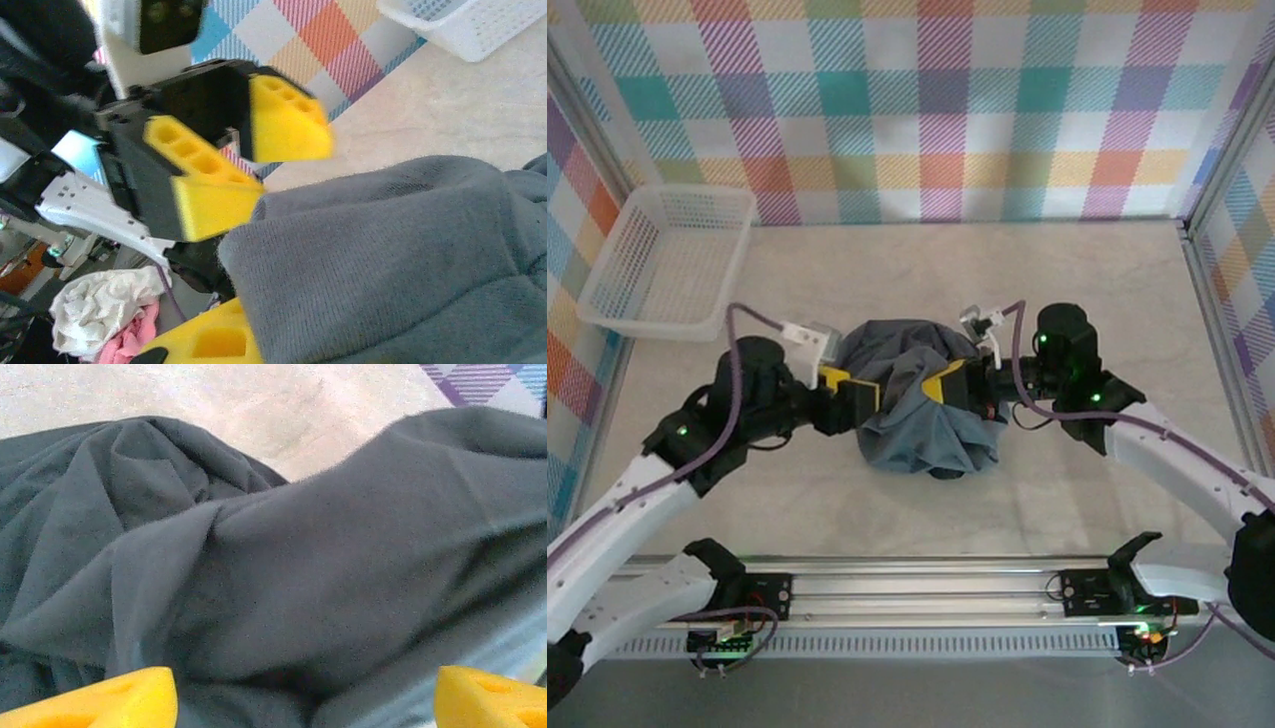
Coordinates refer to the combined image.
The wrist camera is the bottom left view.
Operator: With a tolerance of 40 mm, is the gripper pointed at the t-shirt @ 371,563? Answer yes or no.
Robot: yes
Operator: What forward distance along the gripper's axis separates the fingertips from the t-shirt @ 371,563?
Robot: roughly 4.4 cm
